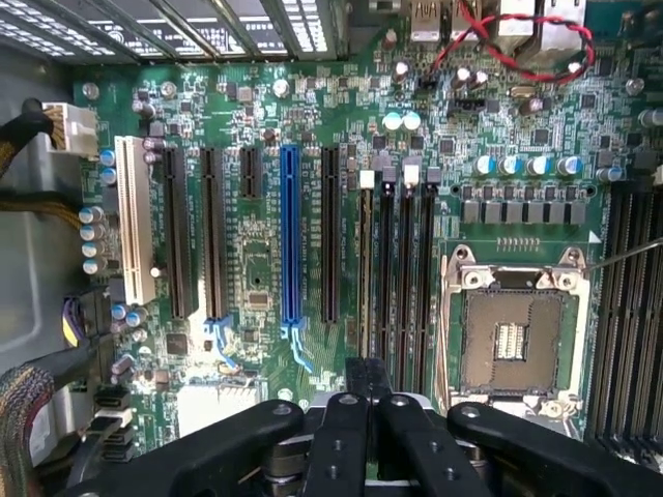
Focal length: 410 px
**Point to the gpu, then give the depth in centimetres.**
No gpu in this image

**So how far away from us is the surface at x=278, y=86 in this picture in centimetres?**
About 20.1cm

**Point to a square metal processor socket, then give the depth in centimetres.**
x=510, y=338, 21.3cm

